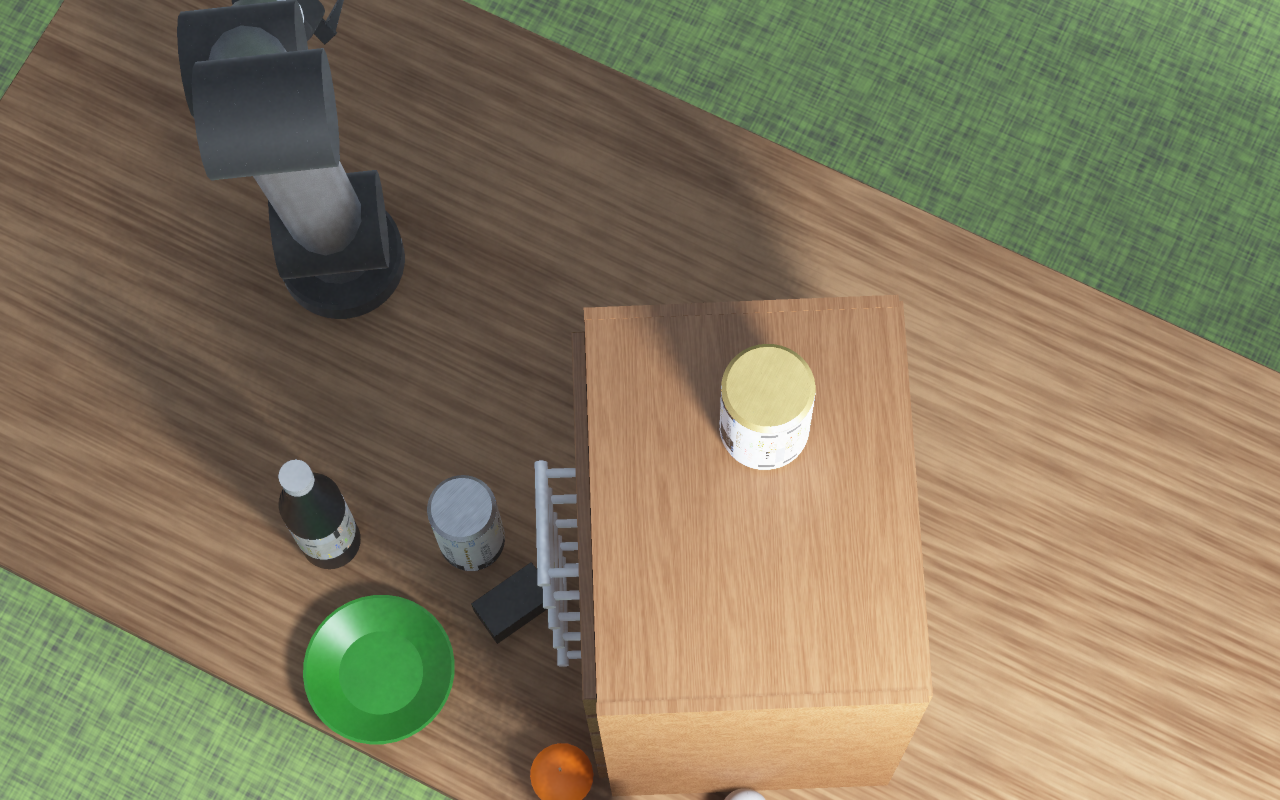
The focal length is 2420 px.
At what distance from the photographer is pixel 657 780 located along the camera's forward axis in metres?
2.251

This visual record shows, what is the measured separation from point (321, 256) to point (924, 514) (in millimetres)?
648

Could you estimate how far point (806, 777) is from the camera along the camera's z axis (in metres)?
2.267

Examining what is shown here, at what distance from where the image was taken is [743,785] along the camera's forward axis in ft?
7.540

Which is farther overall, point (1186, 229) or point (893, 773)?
point (1186, 229)

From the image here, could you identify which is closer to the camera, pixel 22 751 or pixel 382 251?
pixel 382 251

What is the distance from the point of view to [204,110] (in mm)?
1959

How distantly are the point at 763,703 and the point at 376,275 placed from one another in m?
0.743

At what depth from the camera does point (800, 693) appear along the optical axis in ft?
6.349

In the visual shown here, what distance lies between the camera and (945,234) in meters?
2.504

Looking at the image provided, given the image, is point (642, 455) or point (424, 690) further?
point (424, 690)

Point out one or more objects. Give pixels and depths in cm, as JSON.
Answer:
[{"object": "block", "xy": [511, 603], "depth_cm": 235.8}, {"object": "can", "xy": [466, 522], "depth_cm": 229.3}]

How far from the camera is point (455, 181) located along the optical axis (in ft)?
8.310

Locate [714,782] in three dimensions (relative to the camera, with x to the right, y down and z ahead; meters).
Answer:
(0.070, 0.359, 2.275)

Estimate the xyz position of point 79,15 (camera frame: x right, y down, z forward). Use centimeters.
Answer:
(-60.1, -41.2, 260.0)

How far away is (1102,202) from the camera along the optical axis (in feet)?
10.594

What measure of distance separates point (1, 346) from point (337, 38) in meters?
0.479

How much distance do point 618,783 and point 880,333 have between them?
522 millimetres
